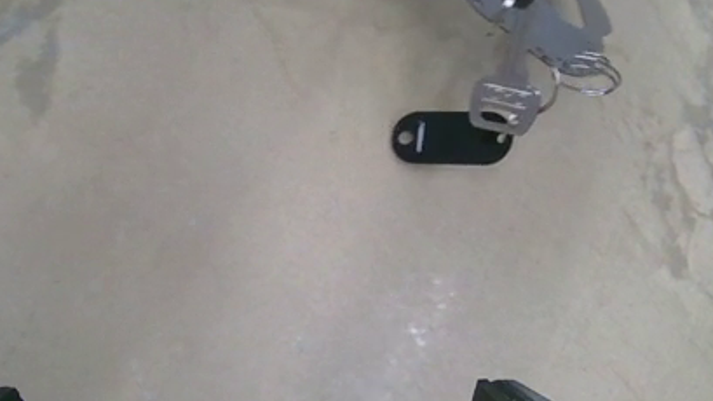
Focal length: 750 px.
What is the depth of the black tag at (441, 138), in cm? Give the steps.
Real size ≈ 5.3 cm
Opposite edges: (391, 138), (511, 138)
Size in pixels = 511 − 391 = 120 px
Depth = focal length × real size / size in pixels = 750 × 5.3 / 120 = 33.1 cm
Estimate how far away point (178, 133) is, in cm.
28.1
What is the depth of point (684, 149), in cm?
36.8
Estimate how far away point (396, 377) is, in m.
0.292
